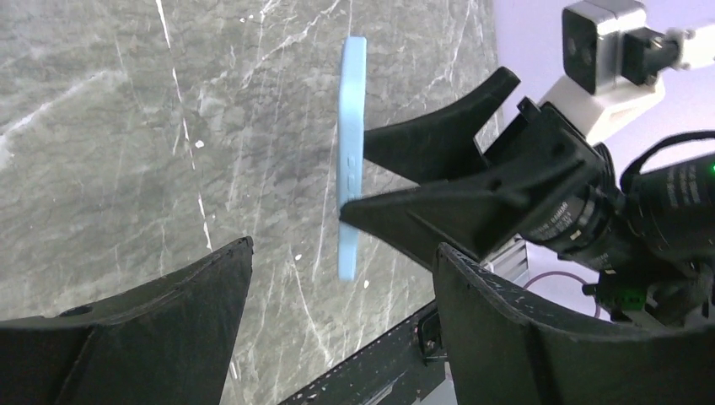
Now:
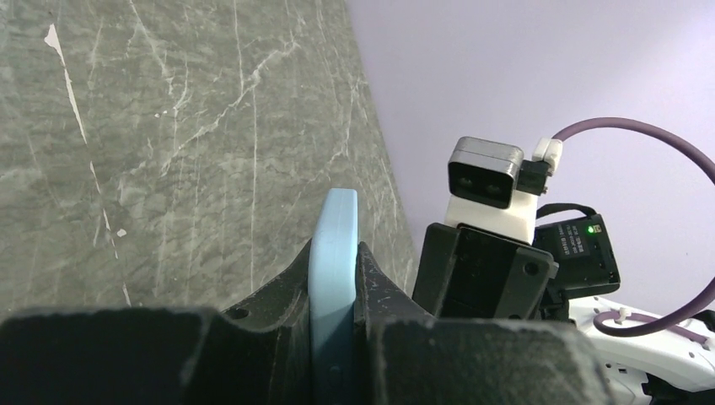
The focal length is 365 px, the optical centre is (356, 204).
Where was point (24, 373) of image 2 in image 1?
on the gripper
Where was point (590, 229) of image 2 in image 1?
moved
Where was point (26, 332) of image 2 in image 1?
on the gripper
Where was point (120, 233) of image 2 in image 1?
[199, 144]
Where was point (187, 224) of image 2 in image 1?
[264, 142]
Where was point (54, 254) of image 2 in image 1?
[137, 158]
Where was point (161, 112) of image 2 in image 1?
[247, 17]
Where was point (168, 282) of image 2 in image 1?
[240, 197]
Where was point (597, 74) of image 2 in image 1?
out of view
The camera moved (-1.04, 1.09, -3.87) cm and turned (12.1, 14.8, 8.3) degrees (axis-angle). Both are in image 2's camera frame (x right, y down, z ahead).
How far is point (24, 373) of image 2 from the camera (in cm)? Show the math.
Match in image 1: it moves with the camera, so can't triangulate
Depth by eye ~ 3.1 cm
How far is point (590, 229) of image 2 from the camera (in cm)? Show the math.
Match in image 1: it moved, so can't triangulate
Depth by eye ~ 28.2 cm
